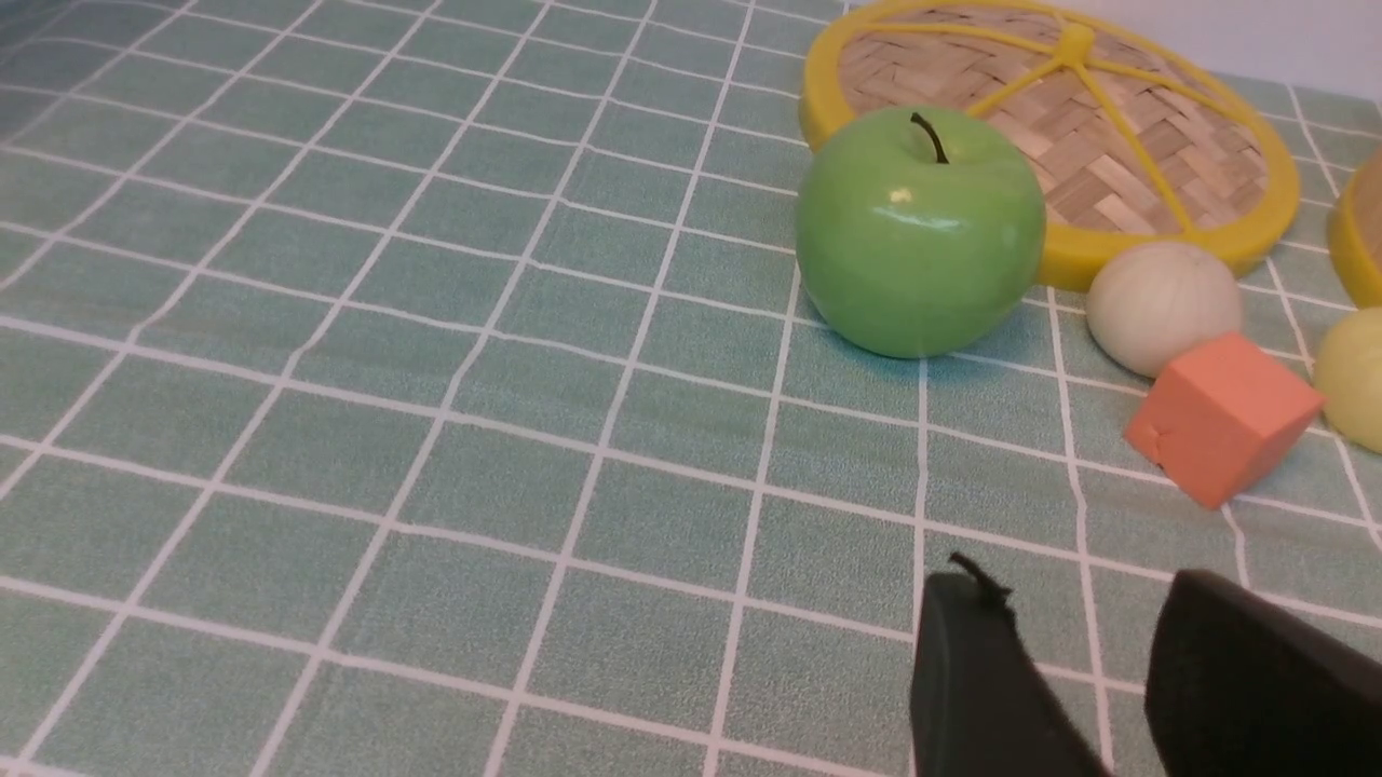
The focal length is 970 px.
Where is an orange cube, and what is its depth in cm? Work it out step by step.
Location: (1220, 416)
Opposite edges: (1169, 478), (1270, 356)
Apparent size = √((1270 − 1169)² + (478 − 356)²) = 158 px
True size ≈ 4.8 cm
Depth = focal length × true size / apparent size = 970 × 4.8 / 158 = 29.5 cm
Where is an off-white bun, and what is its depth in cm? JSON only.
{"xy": [1161, 305], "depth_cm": 32.2}
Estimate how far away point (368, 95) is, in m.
0.396
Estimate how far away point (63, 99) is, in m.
0.366
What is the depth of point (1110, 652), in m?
0.261
